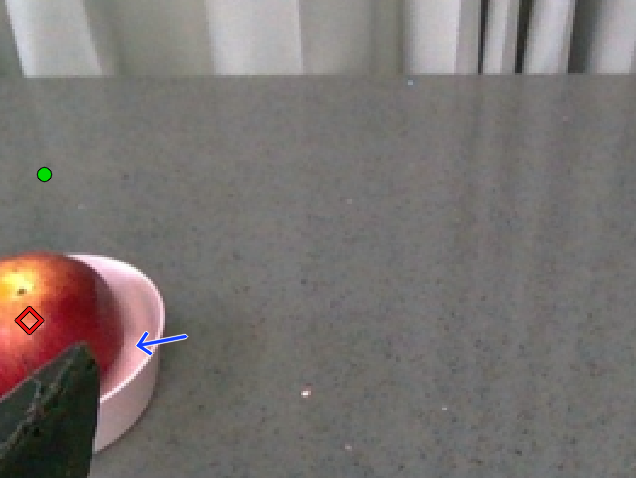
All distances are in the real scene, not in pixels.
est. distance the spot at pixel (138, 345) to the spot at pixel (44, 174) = 24.4 cm
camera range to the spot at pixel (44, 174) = 59.4 cm
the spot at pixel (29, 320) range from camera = 35.2 cm
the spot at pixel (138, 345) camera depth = 40.7 cm
